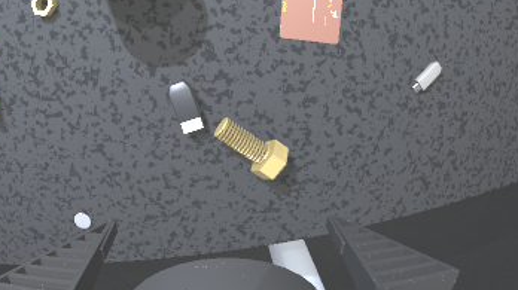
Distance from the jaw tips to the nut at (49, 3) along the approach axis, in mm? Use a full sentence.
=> The approach-axis offset between the TCP and the nut at (49, 3) is 139 millimetres.
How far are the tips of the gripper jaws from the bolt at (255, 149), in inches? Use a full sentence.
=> Measured from the fingertips, the bolt at (255, 149) is 5.5 inches away.
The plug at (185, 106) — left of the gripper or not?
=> yes
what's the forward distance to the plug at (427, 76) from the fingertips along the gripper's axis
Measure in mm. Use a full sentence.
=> Depth-wise, along the approach, the plug at (427, 76) lies in front of the fingers by 155 millimetres.
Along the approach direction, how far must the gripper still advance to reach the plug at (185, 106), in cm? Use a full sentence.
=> Along the gripper's pointing direction, the plug at (185, 106) lies ahead of the fingertips by 14.0 centimetres.
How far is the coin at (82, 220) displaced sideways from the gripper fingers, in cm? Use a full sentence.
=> Centering the tool tip on the coin at (82, 220) calls for a sideways translation of 14.3 centimetres left.
